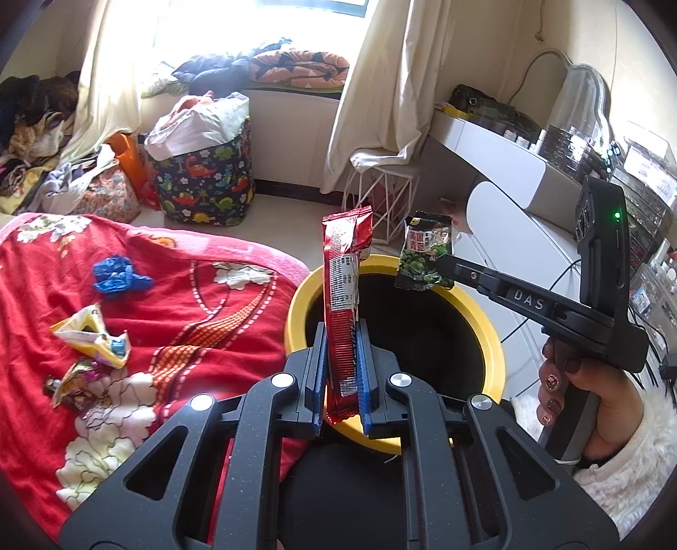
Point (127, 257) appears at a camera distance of 27 cm.
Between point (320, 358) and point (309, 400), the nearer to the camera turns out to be point (309, 400).
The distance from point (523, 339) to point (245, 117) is 132 cm.
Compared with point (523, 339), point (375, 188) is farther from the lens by 86 cm.
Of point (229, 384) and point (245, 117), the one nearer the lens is point (229, 384).
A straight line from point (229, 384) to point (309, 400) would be 18 cm long.
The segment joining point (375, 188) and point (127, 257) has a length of 123 cm.
